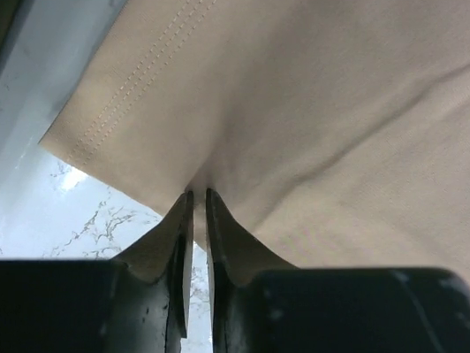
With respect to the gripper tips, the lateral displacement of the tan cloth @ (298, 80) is 4 cm to the right.
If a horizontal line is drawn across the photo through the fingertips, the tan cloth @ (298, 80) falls above it.
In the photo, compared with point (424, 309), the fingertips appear higher.
